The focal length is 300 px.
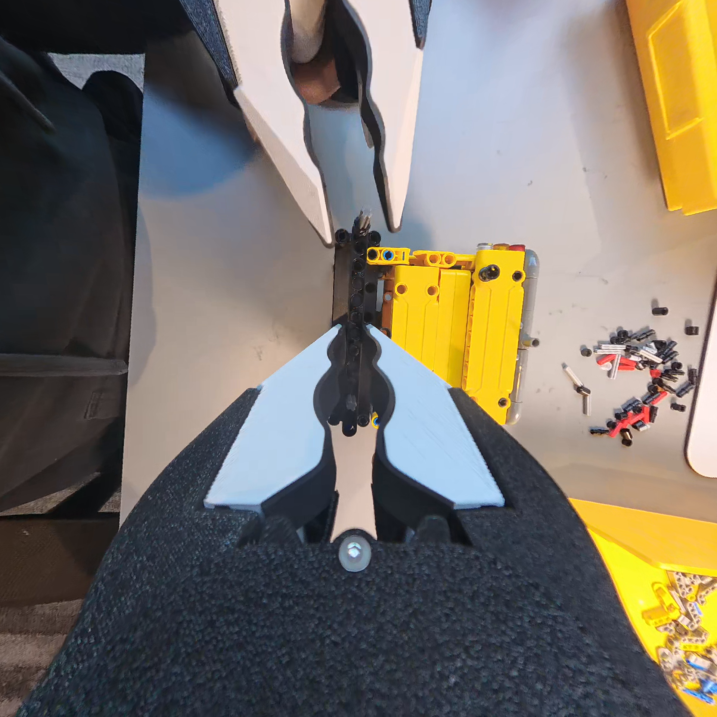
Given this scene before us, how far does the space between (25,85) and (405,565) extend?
0.317 metres

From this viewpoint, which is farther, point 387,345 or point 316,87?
point 316,87

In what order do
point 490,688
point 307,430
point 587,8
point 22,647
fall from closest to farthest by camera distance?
point 490,688 → point 307,430 → point 587,8 → point 22,647

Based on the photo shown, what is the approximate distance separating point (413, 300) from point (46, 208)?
222 millimetres

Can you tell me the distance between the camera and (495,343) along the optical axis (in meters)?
0.153

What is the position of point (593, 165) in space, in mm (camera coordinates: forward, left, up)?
(261, -204, 168)

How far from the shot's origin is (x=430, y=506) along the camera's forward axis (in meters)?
0.065

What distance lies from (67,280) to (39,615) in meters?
1.459

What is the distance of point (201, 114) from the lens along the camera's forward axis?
0.233 m

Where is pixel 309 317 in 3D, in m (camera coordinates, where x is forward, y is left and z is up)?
(0.256, 0.042, 0.035)

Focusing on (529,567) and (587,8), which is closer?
(529,567)

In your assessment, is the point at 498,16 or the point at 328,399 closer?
the point at 328,399

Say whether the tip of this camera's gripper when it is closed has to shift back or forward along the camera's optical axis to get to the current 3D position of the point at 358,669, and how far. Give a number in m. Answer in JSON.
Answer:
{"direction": "back", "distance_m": 0.113}

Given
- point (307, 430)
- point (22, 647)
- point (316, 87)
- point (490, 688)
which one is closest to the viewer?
point (490, 688)

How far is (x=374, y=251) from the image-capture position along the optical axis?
0.508 ft

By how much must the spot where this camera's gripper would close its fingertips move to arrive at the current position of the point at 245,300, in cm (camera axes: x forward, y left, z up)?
(9.8, 9.4, 3.4)

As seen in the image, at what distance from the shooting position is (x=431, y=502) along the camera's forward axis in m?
0.065

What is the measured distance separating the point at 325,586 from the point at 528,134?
0.340m

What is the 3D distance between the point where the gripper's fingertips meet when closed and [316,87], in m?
0.135

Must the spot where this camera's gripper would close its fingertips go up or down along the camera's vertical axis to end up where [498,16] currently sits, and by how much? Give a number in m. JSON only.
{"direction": "up", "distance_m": 0.261}

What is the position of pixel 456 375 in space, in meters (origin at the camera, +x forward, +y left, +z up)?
(0.163, -0.053, -0.009)

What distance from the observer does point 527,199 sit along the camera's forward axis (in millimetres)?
260

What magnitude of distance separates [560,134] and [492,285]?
215 mm

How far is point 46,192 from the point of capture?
0.583 ft

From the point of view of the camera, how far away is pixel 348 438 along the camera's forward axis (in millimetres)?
270

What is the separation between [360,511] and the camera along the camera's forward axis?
278 millimetres

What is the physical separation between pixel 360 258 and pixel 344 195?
0.418 feet
